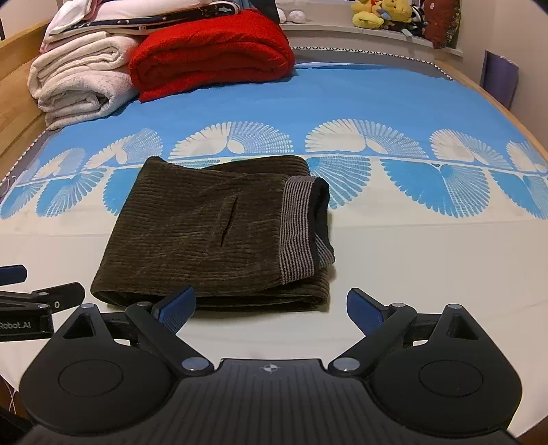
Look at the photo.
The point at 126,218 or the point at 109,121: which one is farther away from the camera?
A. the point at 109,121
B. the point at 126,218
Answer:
A. the point at 109,121
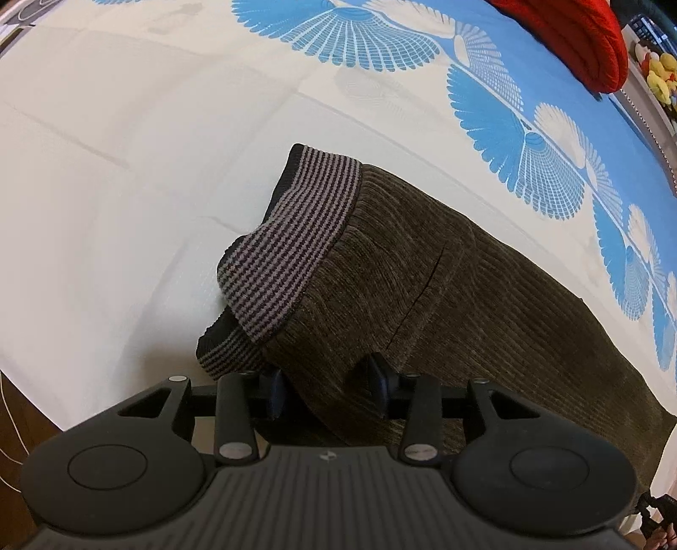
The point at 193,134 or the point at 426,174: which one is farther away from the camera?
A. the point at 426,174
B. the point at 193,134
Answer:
A. the point at 426,174
